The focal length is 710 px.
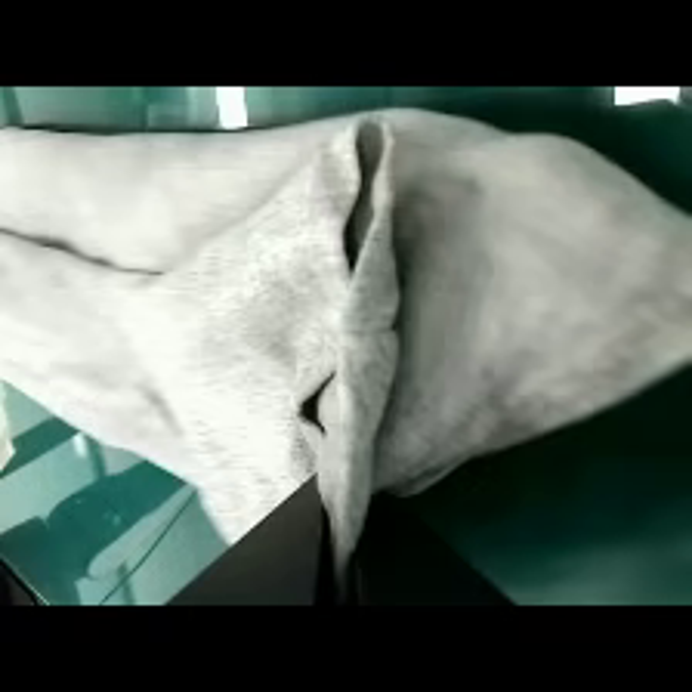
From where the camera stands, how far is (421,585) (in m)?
0.112
